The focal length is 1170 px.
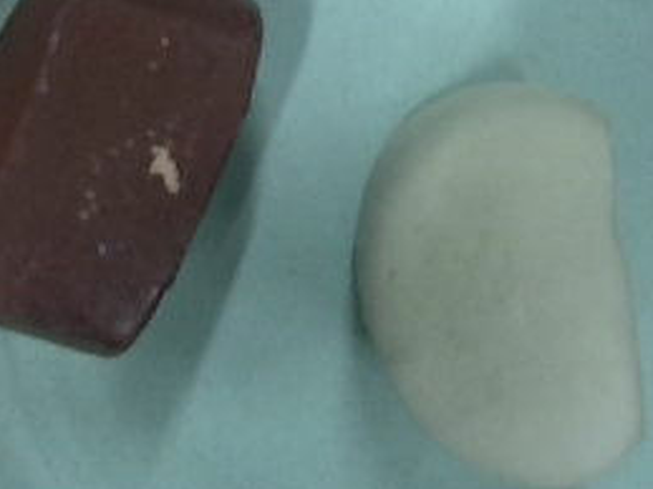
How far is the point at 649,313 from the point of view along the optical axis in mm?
220

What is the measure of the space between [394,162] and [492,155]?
0.064 feet

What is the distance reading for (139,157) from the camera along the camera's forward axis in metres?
0.17

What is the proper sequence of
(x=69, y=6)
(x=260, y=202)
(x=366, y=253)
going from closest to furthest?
(x=69, y=6) < (x=366, y=253) < (x=260, y=202)

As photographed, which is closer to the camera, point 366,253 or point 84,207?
point 84,207

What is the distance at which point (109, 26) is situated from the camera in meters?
0.17

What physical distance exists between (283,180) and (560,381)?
0.06 m

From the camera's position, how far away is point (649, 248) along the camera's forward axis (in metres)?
0.22

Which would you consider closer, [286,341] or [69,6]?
[69,6]

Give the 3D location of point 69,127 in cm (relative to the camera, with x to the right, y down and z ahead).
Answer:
(-3.7, -1.7, 16.6)

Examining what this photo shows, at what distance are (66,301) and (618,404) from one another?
8.5 cm

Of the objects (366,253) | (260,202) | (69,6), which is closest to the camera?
(69,6)

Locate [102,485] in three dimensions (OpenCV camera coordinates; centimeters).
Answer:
(-4.1, 4.3, 21.9)

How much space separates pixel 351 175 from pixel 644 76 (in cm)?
5.6

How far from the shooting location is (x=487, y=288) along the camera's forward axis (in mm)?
178

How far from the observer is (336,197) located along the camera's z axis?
0.699 feet

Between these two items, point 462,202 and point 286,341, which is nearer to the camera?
point 462,202

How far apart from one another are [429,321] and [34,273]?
0.196 feet

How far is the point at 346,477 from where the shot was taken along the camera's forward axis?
0.22 metres

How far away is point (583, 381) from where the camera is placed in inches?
7.13

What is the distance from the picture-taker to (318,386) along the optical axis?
0.22m

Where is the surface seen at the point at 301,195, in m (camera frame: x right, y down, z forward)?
(-0.005, -0.009, 0.213)
